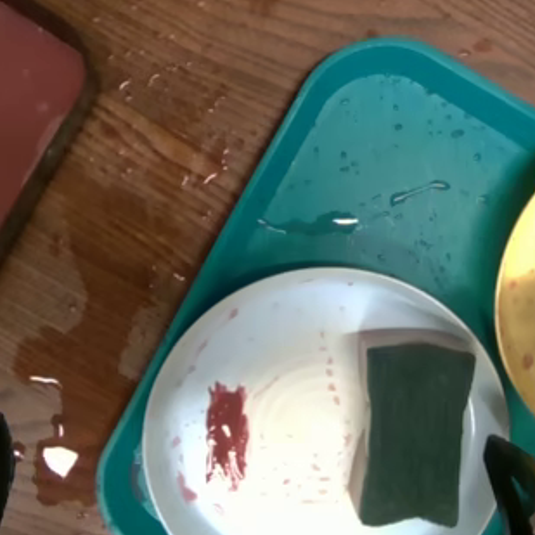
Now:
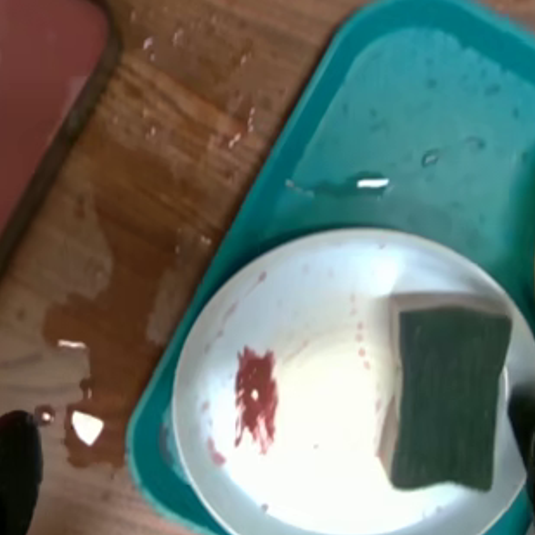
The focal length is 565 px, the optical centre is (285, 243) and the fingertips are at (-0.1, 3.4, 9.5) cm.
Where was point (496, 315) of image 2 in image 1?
[460, 352]
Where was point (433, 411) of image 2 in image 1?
[401, 446]
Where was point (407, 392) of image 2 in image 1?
[376, 427]
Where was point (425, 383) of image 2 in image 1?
[392, 418]
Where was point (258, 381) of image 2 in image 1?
[229, 417]
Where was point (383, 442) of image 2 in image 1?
[352, 477]
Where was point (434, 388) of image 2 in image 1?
[401, 423]
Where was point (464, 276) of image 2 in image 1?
[431, 313]
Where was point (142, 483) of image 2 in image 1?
[112, 521]
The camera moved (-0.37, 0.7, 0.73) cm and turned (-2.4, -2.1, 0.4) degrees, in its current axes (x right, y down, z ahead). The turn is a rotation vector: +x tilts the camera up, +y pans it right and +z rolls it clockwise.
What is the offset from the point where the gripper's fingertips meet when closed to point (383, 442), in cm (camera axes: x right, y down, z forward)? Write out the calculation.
In image 1: (352, 477)
Lens distortion: small, but the point shifts too little to triangulate reliably
Depth: about 29.8 cm
Right of the camera = (x - centre x) * depth / focal length = (383 - 285) * 29.8 / 565 = 5.2 cm
Down from the camera = (y - centre y) * depth / focal length = (442 - 243) * 29.8 / 565 = 10.5 cm
From the fingertips = (right, down, depth) - fingertips = (5.2, 10.5, 29.8) - (-0.1, 3.4, 9.5) = (5.3, 7.1, 20.3) cm
Between the fingers? no
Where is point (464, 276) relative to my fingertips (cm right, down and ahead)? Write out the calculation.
In image 1: (431, 313)
Lens distortion: small
Corrected for the turn = (431, 313) rotated by (2.4, 2.1, -0.4) degrees = (453, 289)
Shift in y = 289 - 276 = 13 px
Pixels from centre = 289 - 243 = 46 px
Depth = (focal length * move down - pixels from centre * move ahead) / shift = (565 * 0.7 - 46 * 0.73) / 13 = (395.5 - 33.58) / 13 = 361.92 / 13 = 27.8 cm
Right of the camera = (x - centre x) * depth / focal length = (464 - 285) * 27.8 / 565 = 8.8 cm
Down from the camera = (y - centre y) * depth / focal length = (276 - 243) * 27.8 / 565 = 1.6 cm
From the fingertips = (right, down, depth) - fingertips = (8.8, 1.6, 27.8) - (-0.1, 3.4, 9.5) = (8.9, -1.8, 18.3) cm
Between the fingers? no
